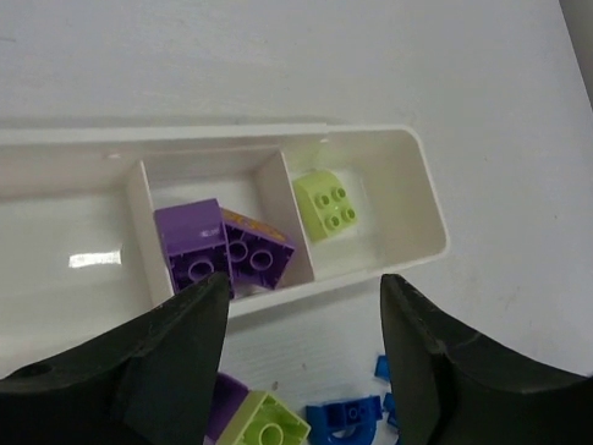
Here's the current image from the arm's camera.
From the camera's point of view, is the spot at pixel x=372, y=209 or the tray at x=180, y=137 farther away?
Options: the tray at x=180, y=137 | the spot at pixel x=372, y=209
the spot at pixel x=372, y=209
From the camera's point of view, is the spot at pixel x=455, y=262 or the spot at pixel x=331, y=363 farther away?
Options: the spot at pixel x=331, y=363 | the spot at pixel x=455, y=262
the spot at pixel x=455, y=262
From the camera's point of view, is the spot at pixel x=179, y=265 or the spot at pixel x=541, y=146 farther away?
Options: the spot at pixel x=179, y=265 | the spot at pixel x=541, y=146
the spot at pixel x=541, y=146
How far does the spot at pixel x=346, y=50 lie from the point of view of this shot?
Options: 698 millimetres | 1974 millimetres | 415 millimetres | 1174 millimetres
415 millimetres
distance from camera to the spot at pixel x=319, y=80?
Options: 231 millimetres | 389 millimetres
389 millimetres
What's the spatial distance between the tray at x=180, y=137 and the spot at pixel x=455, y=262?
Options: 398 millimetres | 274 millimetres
274 millimetres
